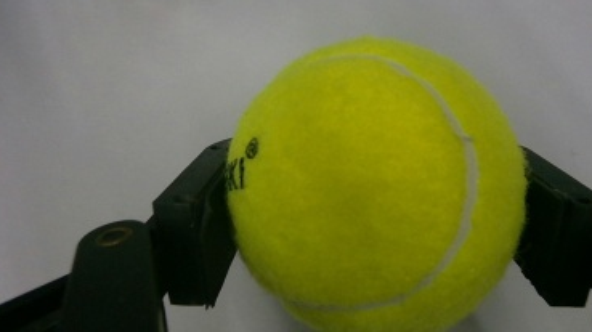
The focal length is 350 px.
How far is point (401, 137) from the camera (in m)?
0.057
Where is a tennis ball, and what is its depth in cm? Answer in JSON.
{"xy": [376, 183], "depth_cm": 5.6}
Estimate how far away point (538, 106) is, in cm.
12.2
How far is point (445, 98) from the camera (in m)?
0.061
